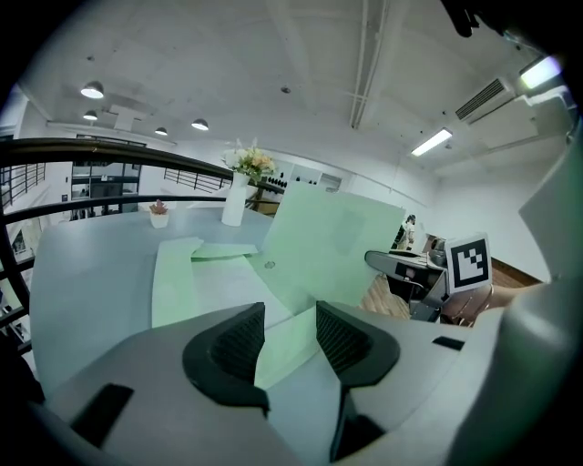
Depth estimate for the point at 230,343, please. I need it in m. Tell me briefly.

About 0.064 meters.

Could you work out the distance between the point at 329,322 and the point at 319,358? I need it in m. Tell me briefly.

0.149 meters

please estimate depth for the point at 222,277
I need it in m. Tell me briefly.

Somewhere near 0.263 meters.

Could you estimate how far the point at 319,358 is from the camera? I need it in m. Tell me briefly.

Looks like 0.166 meters.

